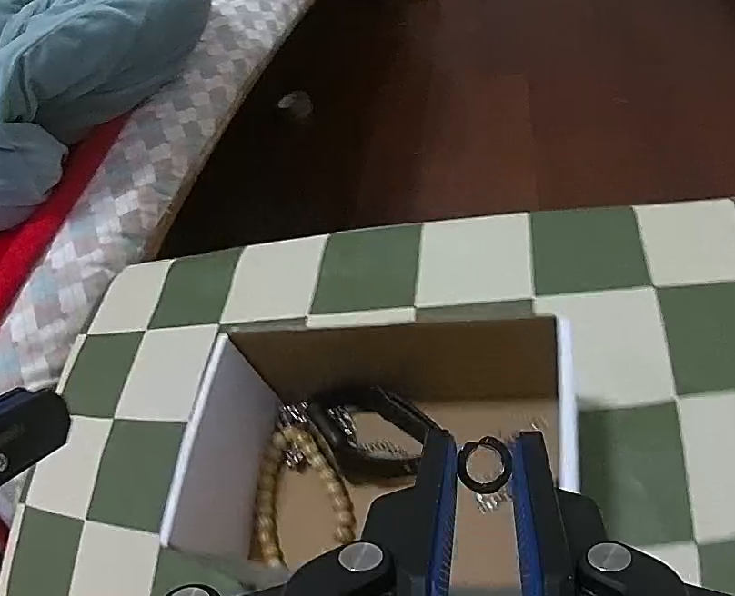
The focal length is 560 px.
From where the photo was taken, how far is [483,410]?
11.82 inches

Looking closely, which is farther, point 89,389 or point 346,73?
point 346,73

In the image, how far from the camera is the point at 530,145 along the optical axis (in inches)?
45.43

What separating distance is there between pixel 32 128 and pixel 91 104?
4.09 inches

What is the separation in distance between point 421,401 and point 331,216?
91.8cm

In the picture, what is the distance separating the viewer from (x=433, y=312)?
357 mm

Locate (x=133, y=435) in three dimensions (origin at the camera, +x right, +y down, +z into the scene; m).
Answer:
(-0.173, 0.096, 0.373)

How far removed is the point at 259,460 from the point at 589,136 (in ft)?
3.51

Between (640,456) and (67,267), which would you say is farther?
(67,267)

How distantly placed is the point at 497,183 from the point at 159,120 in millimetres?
685

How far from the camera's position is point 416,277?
0.38 metres

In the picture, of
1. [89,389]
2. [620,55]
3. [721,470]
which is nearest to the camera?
[721,470]

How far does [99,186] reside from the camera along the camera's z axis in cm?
60.9

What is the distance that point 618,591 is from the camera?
60 mm

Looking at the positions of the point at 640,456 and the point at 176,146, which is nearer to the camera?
the point at 640,456

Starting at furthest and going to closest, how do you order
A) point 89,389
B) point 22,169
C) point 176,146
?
point 176,146 > point 22,169 > point 89,389

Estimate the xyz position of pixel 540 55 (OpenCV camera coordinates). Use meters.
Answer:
(0.454, -0.677, 1.397)

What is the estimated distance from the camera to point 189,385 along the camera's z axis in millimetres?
385

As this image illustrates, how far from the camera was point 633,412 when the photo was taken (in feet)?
0.89

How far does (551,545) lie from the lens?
0.07 meters

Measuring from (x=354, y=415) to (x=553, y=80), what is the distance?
1.25m

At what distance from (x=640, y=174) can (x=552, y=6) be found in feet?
3.06

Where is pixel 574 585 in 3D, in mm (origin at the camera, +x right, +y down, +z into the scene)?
(26, 39, 65)
